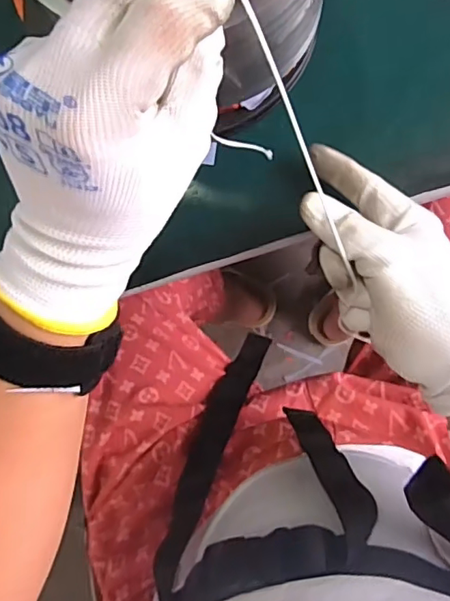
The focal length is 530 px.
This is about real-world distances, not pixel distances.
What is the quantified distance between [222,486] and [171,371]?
5.76 inches

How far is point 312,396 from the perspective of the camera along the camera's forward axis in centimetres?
53.5

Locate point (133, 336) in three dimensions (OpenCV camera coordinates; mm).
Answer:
(-95, 32, 597)

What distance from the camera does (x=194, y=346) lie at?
61.9cm

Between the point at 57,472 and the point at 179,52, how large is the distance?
207 millimetres

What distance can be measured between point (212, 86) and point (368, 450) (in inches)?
13.45

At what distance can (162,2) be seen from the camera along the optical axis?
15.2 centimetres

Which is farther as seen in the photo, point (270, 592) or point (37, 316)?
point (270, 592)

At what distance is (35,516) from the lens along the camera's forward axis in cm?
27.5

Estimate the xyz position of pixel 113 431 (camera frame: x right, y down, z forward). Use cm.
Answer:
(-10.4, 11.9, 55.8)

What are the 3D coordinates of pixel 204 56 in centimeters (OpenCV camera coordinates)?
(-0.8, -9.3, 18.9)

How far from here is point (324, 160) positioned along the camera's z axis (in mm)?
313

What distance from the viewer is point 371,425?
0.512 meters

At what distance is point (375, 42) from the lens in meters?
0.334

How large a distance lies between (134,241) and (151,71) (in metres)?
0.077

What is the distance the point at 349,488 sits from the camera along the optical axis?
384 millimetres

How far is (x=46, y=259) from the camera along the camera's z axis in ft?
0.711

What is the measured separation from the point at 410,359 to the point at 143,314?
38.0 centimetres

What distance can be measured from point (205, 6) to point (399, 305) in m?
0.174
